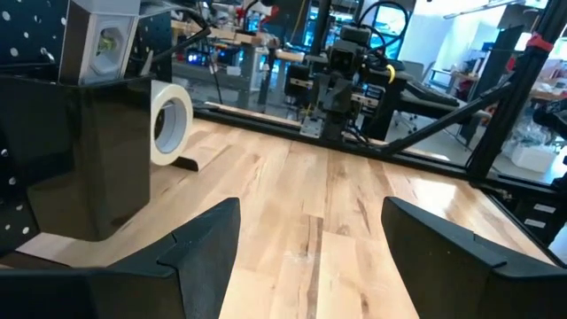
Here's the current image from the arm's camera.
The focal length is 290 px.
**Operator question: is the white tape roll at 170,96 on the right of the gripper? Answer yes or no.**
No

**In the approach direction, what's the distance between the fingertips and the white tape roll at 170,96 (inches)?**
11.5in forward.

